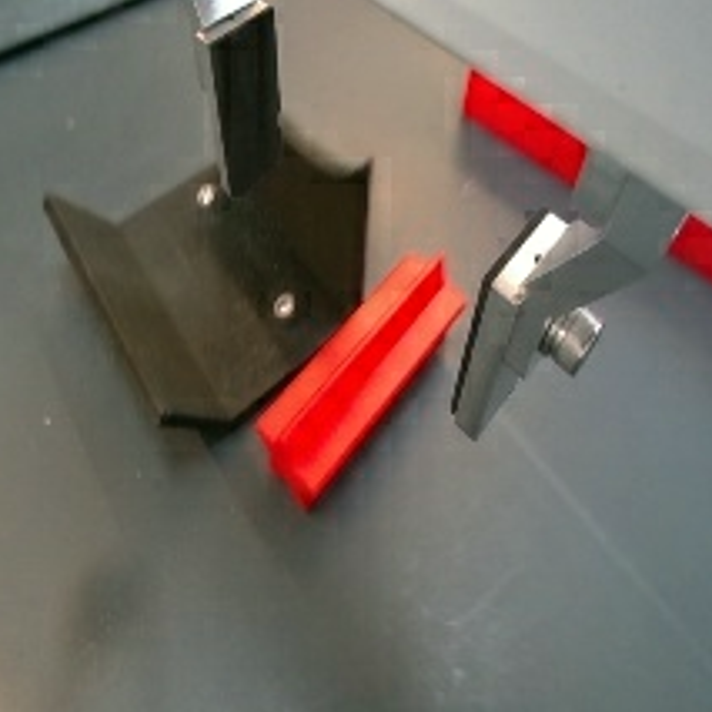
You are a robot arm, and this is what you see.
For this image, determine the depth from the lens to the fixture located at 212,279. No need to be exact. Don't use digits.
twenty-six centimetres
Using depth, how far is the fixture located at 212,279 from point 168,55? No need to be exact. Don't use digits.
seventeen centimetres
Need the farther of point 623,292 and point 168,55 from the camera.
point 168,55
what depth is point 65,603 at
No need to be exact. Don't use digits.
twenty centimetres
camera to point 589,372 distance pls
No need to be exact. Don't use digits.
twenty-six centimetres
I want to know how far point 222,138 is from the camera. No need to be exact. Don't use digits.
seventeen centimetres
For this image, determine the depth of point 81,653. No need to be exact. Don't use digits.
nineteen centimetres
